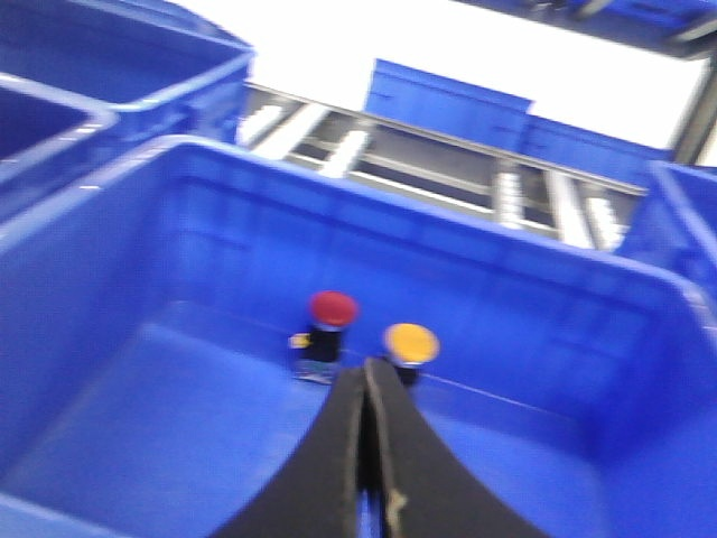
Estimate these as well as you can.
- viewer distance to the surface at <528, 151>: 1.547 m
- camera depth of the surface at <50, 188>: 0.379 m
- spatial distance the surface at <517, 186> to the surface at <528, 151>: 0.639 m
- the surface at <12, 488> or the surface at <261, 105> nearer camera: the surface at <12, 488>
- the surface at <50, 188>–the surface at <261, 105> distance: 0.707 m
- the surface at <517, 186> minus the surface at <25, 170> depth: 0.617 m
- Euclidean the surface at <37, 482>–the surface at <25, 170>: 0.191 m
